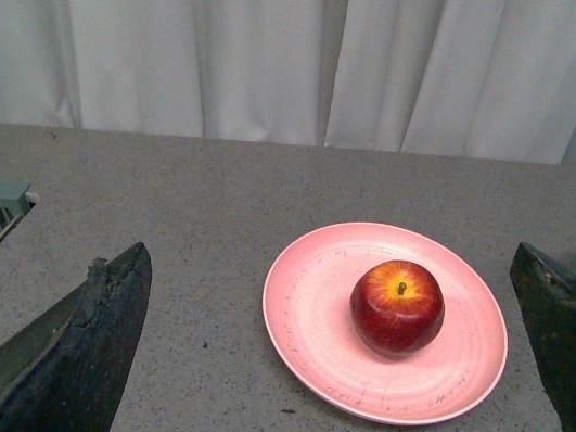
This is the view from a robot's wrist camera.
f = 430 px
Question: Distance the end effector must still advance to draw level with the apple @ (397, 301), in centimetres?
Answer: I'd say 18.0 centimetres.

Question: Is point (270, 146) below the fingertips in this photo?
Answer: No.

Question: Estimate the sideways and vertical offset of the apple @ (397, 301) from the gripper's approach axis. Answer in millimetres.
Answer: Move 82 millimetres to the right and 200 millimetres down.

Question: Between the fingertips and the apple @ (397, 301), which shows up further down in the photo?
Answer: In the photo, the apple @ (397, 301) appears further down.

